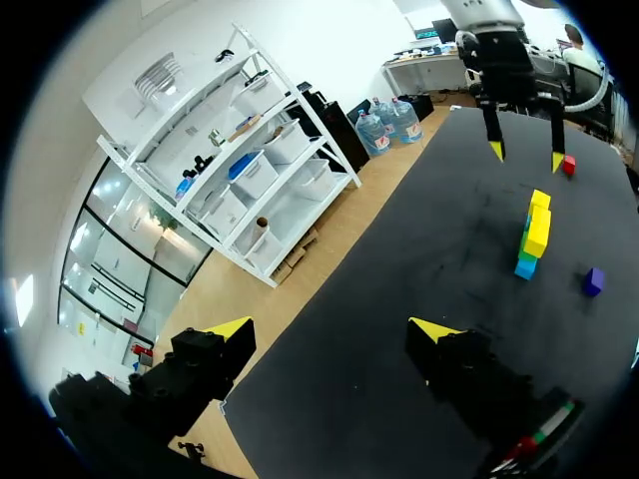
pixel (x=330, y=331) z distance from camera:
0.348 m
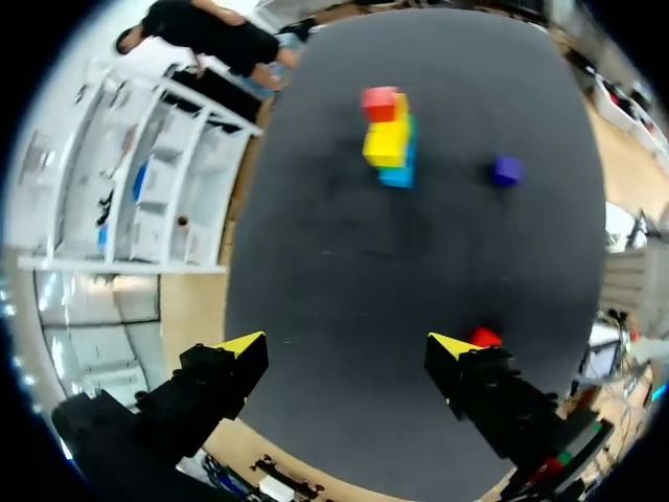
pixel (x=229, y=338) z distance from camera:
0.420 m
